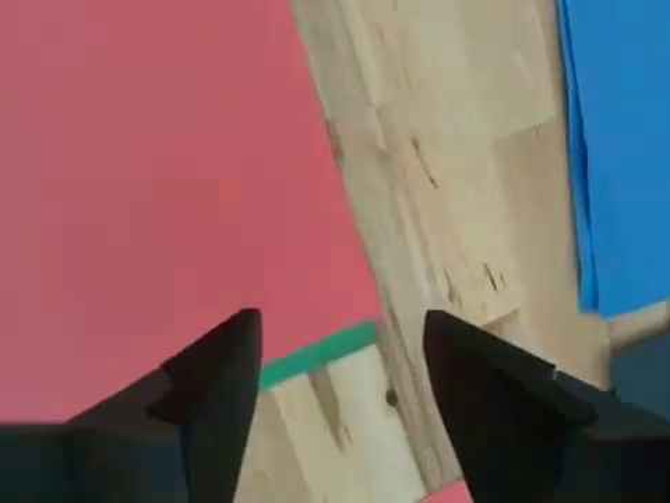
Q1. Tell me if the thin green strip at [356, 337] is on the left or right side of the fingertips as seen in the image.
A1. Right.

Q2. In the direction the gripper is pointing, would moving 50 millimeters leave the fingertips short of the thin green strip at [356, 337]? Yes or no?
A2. Yes.

